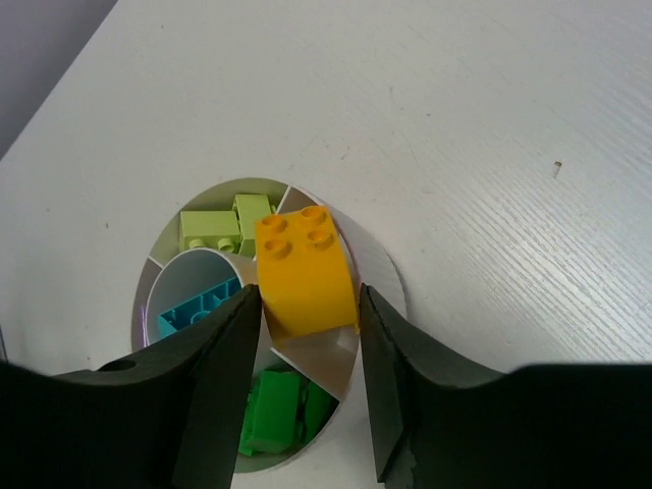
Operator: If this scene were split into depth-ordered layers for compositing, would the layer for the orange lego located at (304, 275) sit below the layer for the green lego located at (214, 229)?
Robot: no
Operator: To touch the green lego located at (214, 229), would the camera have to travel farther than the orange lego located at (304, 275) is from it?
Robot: yes
